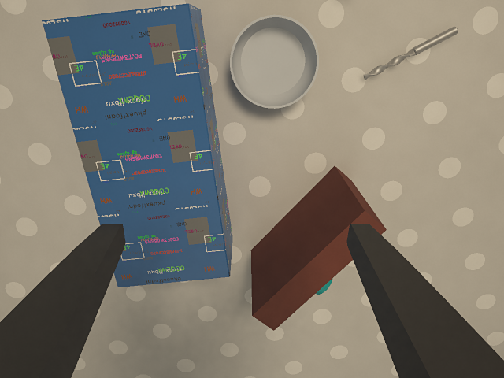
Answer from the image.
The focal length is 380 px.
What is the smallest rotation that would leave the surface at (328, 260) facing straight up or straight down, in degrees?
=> 0 degrees
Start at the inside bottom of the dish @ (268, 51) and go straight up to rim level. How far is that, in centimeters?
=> 1.6 cm
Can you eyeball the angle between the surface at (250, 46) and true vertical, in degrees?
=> 89 degrees
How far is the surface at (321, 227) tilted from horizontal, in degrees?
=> 90 degrees
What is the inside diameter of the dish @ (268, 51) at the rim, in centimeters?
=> 5.8 cm
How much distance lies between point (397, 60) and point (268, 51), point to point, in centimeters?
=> 9.4 cm
